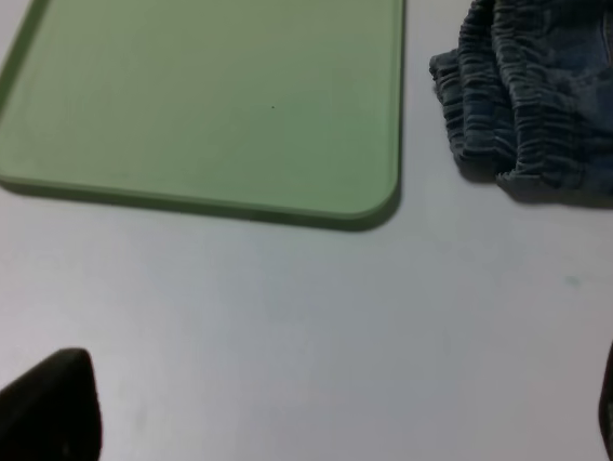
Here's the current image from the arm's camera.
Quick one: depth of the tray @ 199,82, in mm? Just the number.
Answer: 435
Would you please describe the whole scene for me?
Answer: The photo looks down on a pale, smooth surface with a flat green tray-like object with rounded corners at the upper left. A bunched dark blue fabric item with gathered edges lies at the upper right, partly out of frame. Dark shapes that look like gripper fingers show at the lower left and right edges.
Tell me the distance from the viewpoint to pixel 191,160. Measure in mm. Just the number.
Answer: 406
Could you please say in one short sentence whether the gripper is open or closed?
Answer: The gripper appears to be open.
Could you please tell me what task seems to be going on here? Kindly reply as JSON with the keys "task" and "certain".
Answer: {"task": "possibly picking up or moving a piece of fabric on a table", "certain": false}
